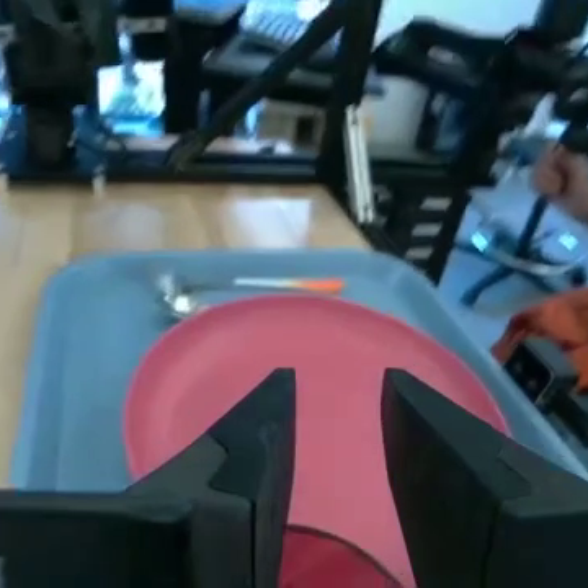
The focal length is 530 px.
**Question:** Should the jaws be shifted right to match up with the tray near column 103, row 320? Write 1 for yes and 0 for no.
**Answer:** 0

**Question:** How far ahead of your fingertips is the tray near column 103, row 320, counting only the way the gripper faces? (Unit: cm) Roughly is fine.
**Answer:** Around 31 centimetres to go.

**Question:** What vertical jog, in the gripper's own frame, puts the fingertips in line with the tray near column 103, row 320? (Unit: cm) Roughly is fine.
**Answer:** Go 11 centimetres down.

